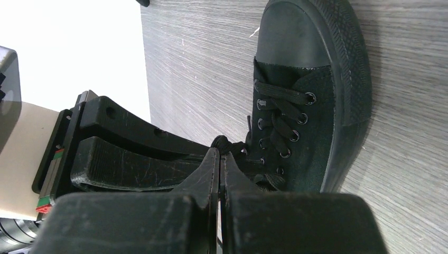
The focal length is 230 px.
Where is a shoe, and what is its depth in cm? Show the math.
Location: (311, 111)
Edges: (253, 89), (371, 101)
Apparent size = √((371 − 253)² + (101 − 89)²) = 119 px
True size ≈ 8.2 cm
Depth = focal length × true size / apparent size = 230 × 8.2 / 119 = 15.8 cm
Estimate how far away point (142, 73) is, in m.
0.634
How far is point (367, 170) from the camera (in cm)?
16.9
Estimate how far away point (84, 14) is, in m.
0.544
